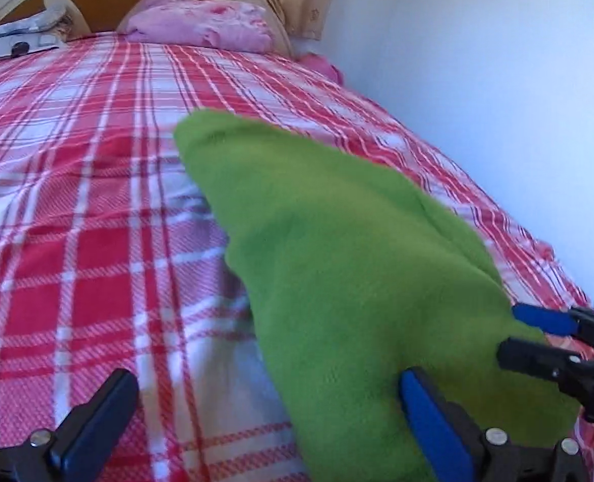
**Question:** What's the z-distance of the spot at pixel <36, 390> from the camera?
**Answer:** 8.9 cm.

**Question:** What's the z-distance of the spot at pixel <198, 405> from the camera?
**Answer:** 11.8 cm.

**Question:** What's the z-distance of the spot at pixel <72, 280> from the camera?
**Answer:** 14.1 cm.

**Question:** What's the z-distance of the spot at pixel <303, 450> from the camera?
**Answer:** 10.9 cm.

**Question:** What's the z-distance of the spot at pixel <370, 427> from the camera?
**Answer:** 9.9 cm.

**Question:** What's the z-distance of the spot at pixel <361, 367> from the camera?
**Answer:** 11.3 cm.

